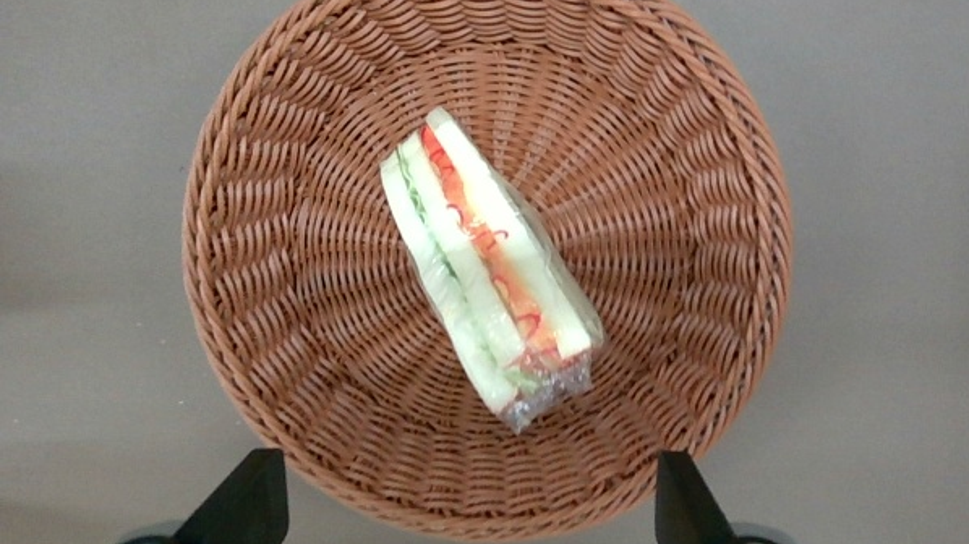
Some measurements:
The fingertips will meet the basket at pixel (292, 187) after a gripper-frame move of eleven centimetres left, six centimetres up and nineteen centimetres forward.
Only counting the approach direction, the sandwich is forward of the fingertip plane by ten centimetres.
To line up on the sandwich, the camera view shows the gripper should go up.
